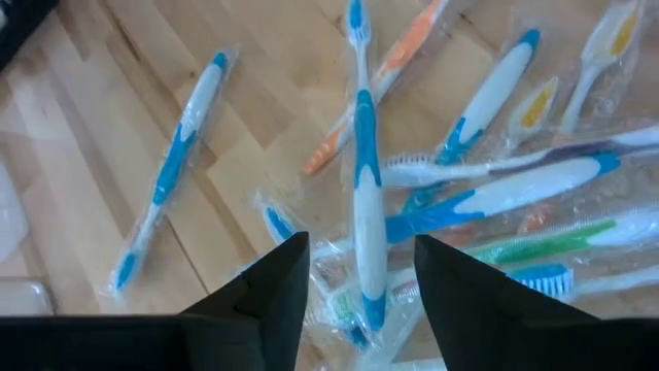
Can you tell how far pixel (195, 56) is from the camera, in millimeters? 256 millimeters
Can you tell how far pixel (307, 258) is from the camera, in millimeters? 100 millimeters
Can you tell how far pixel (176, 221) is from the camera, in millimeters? 235 millimeters
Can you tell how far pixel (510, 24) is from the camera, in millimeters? 176 millimeters
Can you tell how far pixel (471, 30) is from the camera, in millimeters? 183 millimeters
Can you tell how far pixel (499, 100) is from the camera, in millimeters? 168 millimeters
